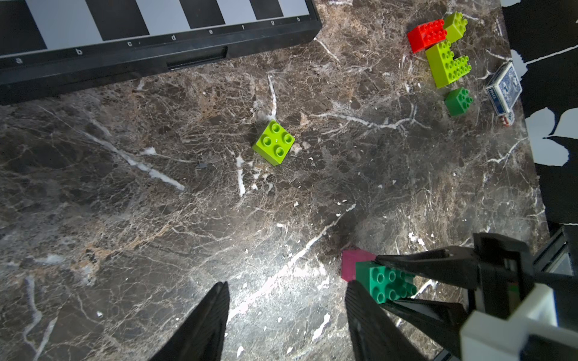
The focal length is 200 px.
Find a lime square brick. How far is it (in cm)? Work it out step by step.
Position in the image: (275, 140)
Edges: (264, 158), (284, 129)
Apparent size = √((284 − 264)² + (158 − 129)²) = 35 px
True size ≈ 3.5 cm
Distance = focal length × true size ÷ apparent size = 200 × 3.5 ÷ 35 = 20.0 cm
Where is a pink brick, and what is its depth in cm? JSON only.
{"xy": [352, 256], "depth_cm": 23.8}
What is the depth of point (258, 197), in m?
0.214
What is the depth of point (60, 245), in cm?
15.2
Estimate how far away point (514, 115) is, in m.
0.454
